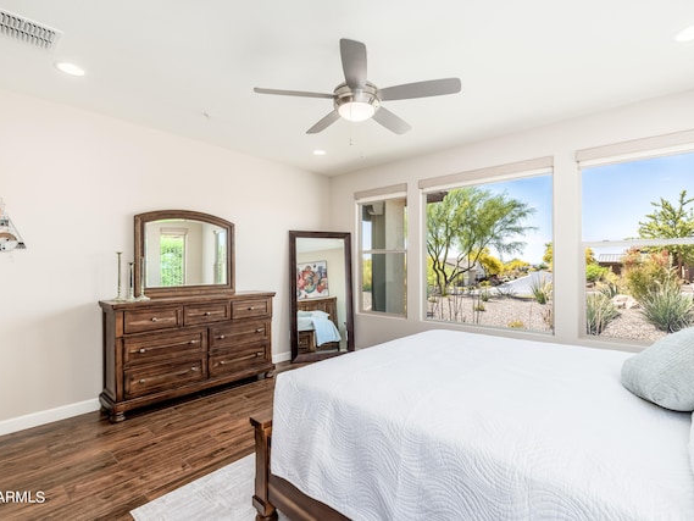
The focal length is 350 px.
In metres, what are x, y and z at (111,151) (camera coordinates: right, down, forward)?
(-2.12, -0.98, 3.18)

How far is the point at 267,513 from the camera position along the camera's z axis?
166 centimetres

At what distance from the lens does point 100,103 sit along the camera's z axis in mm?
2880

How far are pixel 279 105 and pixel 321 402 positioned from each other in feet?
7.90

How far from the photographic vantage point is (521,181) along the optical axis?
3.65 m

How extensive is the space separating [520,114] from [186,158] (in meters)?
3.26

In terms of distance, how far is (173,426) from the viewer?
2.74 m

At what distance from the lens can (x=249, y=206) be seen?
4.28 meters

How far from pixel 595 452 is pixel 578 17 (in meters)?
2.13

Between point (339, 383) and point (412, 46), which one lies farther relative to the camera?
point (412, 46)

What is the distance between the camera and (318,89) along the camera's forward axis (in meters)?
2.63

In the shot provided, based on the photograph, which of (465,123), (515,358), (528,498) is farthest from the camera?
(465,123)

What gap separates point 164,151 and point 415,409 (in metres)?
3.46

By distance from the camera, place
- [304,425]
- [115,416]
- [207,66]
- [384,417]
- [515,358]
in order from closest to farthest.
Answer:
[384,417] → [304,425] → [515,358] → [207,66] → [115,416]

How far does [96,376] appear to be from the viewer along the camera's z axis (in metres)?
3.09

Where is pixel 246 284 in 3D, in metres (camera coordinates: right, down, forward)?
(-1.20, 0.29, 4.25)

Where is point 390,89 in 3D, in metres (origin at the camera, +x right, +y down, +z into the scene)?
(0.25, -0.97, 2.00)

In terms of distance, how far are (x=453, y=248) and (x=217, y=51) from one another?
3.07m

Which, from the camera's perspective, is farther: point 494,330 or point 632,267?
point 494,330

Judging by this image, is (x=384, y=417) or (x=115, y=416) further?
(x=115, y=416)

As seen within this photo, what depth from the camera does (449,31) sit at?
200 centimetres

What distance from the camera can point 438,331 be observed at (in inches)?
110

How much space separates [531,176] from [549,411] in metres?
2.93
